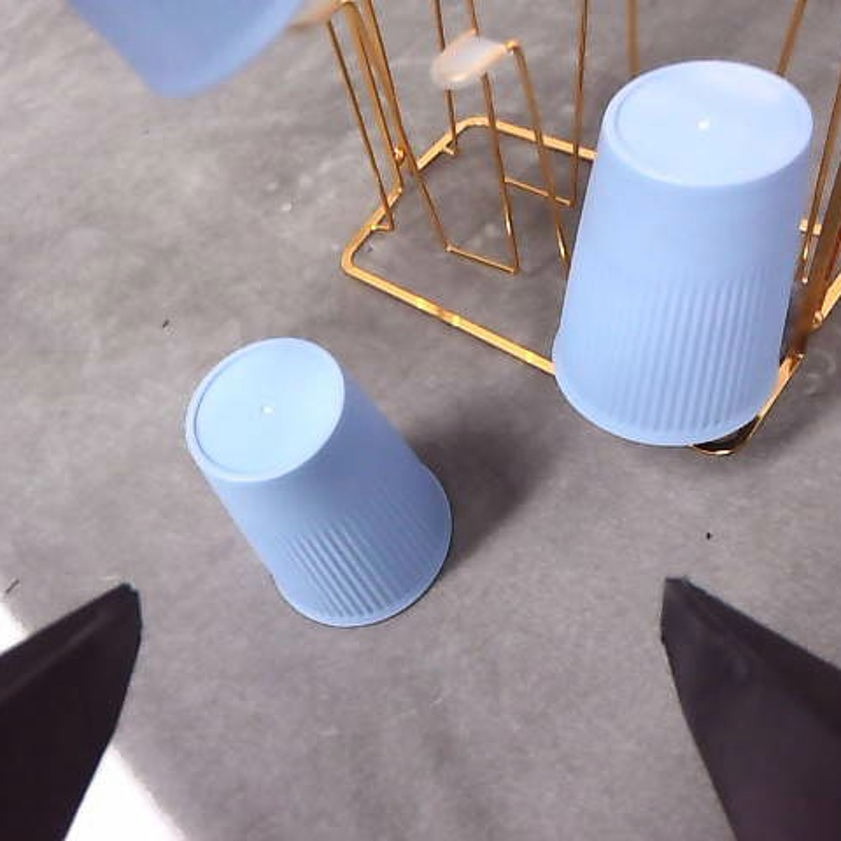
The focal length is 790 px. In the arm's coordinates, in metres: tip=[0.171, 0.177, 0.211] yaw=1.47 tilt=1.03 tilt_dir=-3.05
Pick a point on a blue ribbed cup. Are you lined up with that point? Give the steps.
Blue ribbed cup: at (326, 491)
Spot straight below the gripper: (559, 819)
Offset right in the image ≈ -0.054 m
Offset up in the image ≈ 0.083 m
Image right, in the arm's axes = (cos(yaw), sin(yaw)) = (cos(1.47), sin(1.47)) = (0.101, 0.995)
Image up, in the arm's axes = (-sin(yaw), cos(yaw)) = (-0.995, 0.101)
Move = offset right × image right + offset up × image up = -0.054 × (0.101, 0.995) + 0.083 × (-0.995, 0.101) = (-0.088, -0.045) m
New position = tip + move = (0.171, 0.177) + (-0.088, -0.045) = (0.083, 0.132) m
Distance to move = √((-0.088)² + (-0.045)²) = 0.099 m
Lined up (within 0.02 m)? 0.099 ≥ 0.02, so no
